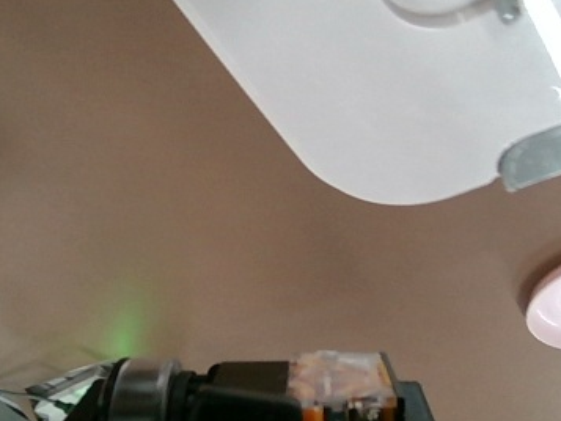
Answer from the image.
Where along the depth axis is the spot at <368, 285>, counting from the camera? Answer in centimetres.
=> about 64.4 centimetres
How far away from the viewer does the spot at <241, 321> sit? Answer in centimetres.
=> about 69.9 centimetres
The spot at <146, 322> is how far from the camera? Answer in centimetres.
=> about 70.6 centimetres
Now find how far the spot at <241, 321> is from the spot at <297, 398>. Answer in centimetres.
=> about 57.7 centimetres
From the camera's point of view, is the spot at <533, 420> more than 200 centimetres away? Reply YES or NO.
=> NO
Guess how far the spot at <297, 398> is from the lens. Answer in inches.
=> about 5.2 inches
